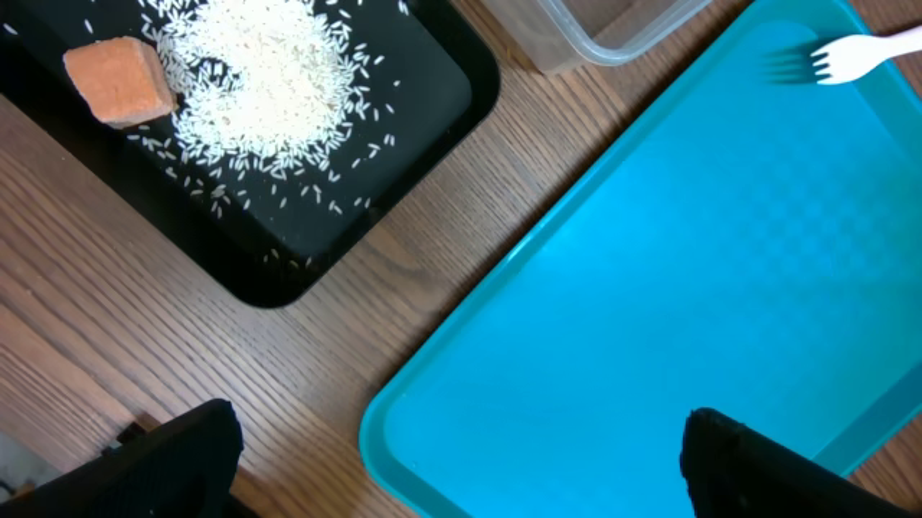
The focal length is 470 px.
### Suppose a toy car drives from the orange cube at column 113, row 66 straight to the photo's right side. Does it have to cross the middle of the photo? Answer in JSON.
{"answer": "yes"}

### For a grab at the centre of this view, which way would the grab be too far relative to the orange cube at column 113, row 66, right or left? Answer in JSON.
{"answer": "right"}

